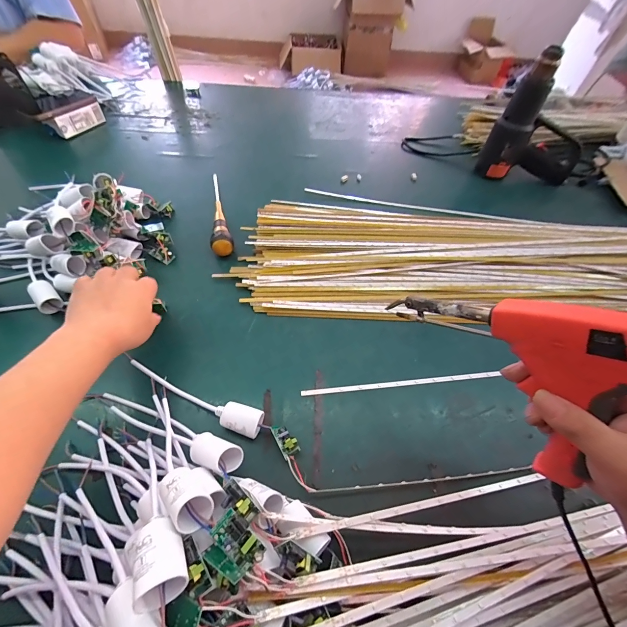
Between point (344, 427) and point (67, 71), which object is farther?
point (67, 71)

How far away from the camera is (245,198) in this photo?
24.76 inches

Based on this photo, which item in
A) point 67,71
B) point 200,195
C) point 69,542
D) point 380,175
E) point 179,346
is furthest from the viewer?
point 67,71

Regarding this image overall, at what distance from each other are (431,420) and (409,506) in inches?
4.52

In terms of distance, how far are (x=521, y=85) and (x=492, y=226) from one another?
0.294 m

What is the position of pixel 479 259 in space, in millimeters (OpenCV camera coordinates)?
(260, -84, 487)

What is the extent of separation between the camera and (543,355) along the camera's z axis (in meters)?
0.221

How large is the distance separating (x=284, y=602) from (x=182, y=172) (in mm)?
736

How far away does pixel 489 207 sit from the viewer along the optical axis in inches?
27.70

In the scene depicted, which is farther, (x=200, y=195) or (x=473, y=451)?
(x=200, y=195)

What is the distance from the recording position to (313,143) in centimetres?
77.5

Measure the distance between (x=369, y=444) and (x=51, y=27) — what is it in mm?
1324

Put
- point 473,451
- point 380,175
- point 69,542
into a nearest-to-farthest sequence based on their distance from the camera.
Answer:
1. point 69,542
2. point 473,451
3. point 380,175

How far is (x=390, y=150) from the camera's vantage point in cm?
76.6

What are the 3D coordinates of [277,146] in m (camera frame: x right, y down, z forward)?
(-0.088, -0.412, 0.768)

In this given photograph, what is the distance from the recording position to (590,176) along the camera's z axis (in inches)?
25.84

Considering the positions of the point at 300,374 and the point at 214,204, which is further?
the point at 214,204

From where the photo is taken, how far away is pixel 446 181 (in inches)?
26.99

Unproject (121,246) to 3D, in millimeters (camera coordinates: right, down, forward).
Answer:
(-306, -108, 497)

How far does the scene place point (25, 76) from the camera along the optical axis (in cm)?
74.2

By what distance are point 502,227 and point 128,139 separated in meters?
0.843

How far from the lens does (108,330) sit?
30.5cm

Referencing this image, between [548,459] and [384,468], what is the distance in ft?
0.512
